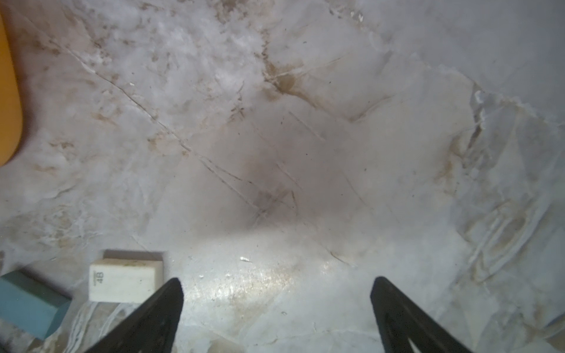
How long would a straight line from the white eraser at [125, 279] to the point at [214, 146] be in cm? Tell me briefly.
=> I get 10.1 cm.
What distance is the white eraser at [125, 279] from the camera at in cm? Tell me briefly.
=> Somewhere near 13.1 cm.
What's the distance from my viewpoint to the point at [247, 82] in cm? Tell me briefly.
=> Around 13.4 cm.
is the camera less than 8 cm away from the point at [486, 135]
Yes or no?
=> no
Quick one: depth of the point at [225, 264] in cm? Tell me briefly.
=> It's 14.0 cm away.
